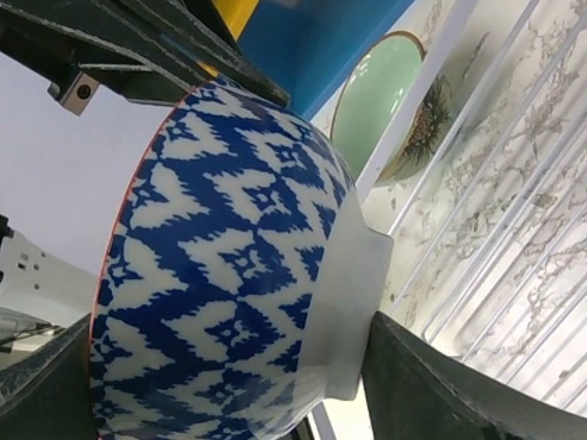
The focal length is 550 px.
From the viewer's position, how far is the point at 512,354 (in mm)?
337

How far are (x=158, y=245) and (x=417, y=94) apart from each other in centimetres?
21.3

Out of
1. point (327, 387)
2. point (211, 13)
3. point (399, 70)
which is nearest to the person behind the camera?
point (327, 387)

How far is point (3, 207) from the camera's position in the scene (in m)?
0.821

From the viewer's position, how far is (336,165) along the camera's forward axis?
14.3cm

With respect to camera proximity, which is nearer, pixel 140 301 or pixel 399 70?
pixel 140 301

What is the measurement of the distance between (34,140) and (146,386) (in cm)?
76.3

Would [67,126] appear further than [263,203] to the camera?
Yes

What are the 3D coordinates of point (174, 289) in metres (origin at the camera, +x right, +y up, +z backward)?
(-0.024, -0.014, -0.105)

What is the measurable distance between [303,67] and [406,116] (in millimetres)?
434

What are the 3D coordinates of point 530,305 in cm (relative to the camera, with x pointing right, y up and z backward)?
(13.9, -5.1, -33.3)

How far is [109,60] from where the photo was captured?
0.187 meters

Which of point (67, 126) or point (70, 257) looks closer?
point (67, 126)

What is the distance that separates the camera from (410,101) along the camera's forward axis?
28.8 centimetres

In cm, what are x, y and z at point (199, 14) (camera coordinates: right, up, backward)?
(-3.5, 7.5, -20.1)

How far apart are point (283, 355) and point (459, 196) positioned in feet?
1.055

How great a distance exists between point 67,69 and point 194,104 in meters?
0.112

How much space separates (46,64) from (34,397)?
0.155 m

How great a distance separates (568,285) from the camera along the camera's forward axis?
31.5cm

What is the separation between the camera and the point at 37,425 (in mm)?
71

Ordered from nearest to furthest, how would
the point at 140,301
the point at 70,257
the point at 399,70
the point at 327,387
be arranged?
the point at 140,301 → the point at 327,387 → the point at 399,70 → the point at 70,257

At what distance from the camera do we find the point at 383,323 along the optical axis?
0.129 meters

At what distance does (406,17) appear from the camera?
533mm
